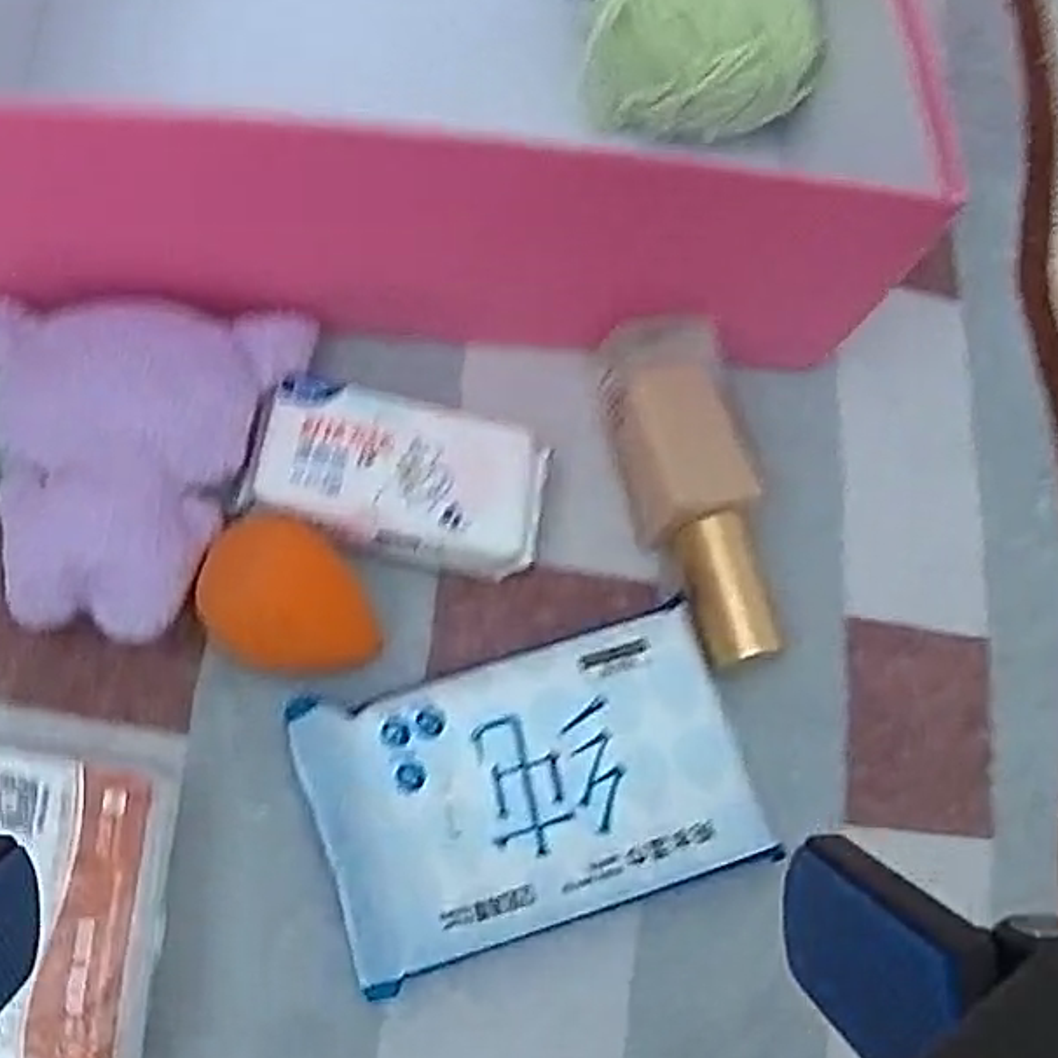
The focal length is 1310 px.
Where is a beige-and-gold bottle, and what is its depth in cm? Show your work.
Position in the image: (693, 479)
Endpoints: (646, 324), (743, 666)
Apparent size = √((743 - 646)² + (666 - 324)²) = 355 px
Actual size ≈ 10.8 cm
Depth = focal length · actual size / apparent size = 1310 · 10.8 / 355 = 39.9 cm
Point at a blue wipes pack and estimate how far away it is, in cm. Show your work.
Position in the image: (536, 819)
Endpoints: (324, 860), (723, 711)
Apparent size = √((723 - 324)² + (860 - 711)²) = 426 px
Actual size ≈ 12.0 cm
Depth = focal length · actual size / apparent size = 1310 · 12.0 / 426 = 36.9 cm
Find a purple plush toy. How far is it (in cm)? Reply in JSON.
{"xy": [109, 487], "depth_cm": 34.4}
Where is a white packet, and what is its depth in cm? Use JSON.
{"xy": [405, 474], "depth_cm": 37.3}
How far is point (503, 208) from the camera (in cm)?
34.5
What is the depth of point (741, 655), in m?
0.367
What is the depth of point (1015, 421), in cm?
44.2
